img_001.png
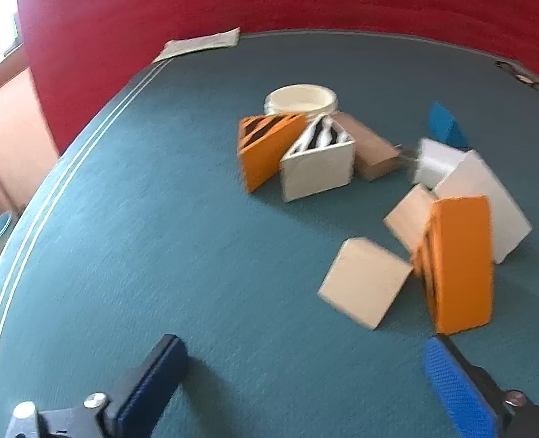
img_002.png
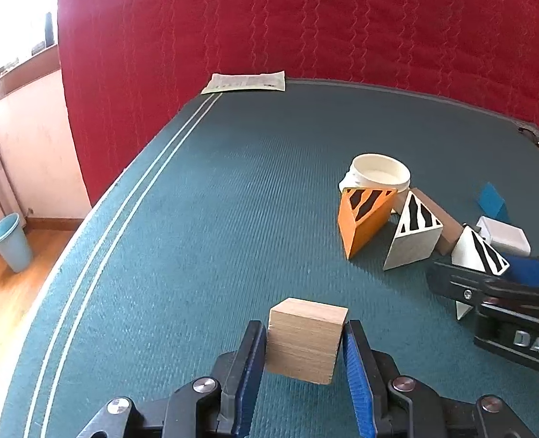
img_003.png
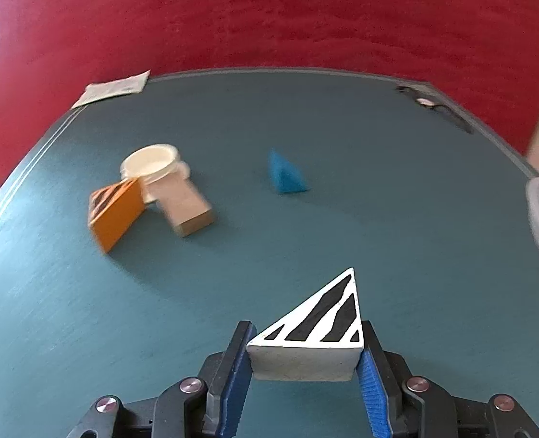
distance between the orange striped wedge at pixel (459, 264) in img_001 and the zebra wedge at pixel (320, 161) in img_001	0.09 m
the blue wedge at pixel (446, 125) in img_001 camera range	0.19 m
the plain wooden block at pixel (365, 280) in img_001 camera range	0.12 m
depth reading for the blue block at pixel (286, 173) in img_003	0.24 m
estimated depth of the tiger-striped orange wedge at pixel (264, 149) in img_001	0.17 m
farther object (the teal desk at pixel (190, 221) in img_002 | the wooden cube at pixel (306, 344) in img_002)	The teal desk
